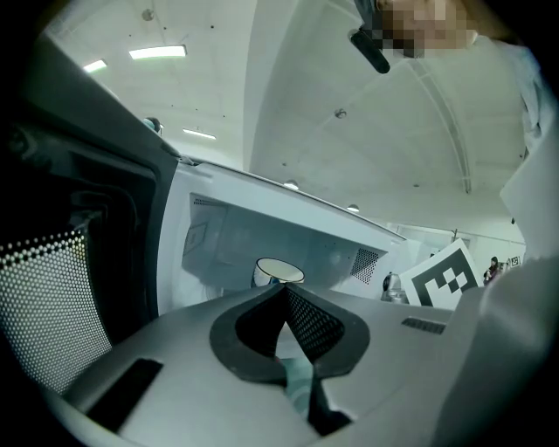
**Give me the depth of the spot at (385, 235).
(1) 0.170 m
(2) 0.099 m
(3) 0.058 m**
1

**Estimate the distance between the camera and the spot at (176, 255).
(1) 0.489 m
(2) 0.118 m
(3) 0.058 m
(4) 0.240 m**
2

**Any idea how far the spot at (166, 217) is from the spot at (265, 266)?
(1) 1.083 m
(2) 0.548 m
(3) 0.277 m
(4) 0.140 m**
4

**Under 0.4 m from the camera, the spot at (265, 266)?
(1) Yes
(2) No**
1

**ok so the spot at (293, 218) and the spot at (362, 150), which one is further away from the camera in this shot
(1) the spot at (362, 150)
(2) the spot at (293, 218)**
1

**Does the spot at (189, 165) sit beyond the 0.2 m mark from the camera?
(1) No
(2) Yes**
1

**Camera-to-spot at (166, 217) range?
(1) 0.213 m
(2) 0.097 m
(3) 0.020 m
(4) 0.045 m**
2

